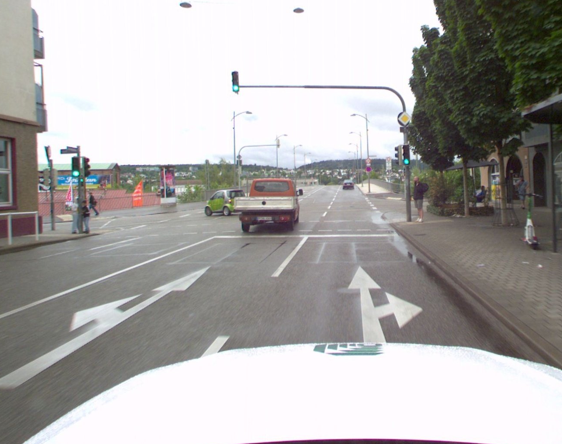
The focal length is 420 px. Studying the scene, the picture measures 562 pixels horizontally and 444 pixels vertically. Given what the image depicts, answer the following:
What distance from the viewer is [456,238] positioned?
10537 millimetres

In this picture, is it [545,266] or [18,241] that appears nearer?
[545,266]

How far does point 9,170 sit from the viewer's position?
17.8m

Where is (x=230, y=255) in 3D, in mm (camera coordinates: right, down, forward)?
(-1030, 721, 10012)

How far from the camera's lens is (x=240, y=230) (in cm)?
1590

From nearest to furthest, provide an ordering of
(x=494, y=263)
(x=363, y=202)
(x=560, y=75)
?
(x=494, y=263) < (x=560, y=75) < (x=363, y=202)

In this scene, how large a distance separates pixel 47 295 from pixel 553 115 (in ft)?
30.4

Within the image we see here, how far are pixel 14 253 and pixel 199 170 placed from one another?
62.4m

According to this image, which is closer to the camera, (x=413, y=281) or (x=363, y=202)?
(x=413, y=281)

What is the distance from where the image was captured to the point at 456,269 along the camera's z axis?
270 inches

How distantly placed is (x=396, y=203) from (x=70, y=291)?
28296 millimetres

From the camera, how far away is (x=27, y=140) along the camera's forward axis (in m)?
18.4

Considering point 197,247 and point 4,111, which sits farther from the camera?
point 4,111

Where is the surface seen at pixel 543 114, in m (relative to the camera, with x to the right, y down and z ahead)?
(5.21, -2.07, 7.45)

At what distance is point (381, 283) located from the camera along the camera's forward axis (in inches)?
257

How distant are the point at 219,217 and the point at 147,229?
17.2ft

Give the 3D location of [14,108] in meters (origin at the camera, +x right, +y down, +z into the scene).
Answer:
(-10.08, -4.43, 17.72)

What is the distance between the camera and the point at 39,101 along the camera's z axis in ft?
66.5

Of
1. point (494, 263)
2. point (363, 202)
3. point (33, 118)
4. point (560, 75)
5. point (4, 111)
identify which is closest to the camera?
point (494, 263)

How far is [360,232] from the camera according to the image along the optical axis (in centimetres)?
1421

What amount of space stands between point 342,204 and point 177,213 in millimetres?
11832

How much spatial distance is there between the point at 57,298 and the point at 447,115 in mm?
14412

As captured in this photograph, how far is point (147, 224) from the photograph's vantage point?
23.4 m
